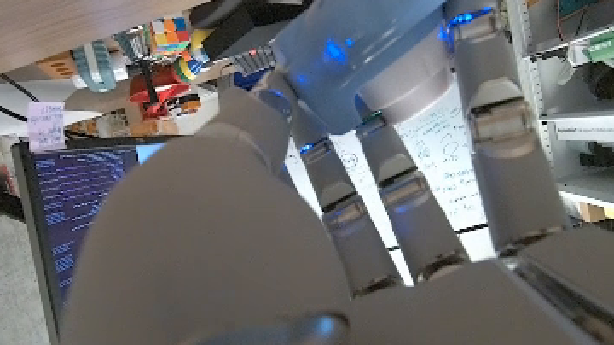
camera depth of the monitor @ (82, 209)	72 cm
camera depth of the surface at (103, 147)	81 cm
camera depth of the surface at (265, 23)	65 cm
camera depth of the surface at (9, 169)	111 cm
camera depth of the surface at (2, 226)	127 cm
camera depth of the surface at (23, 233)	134 cm
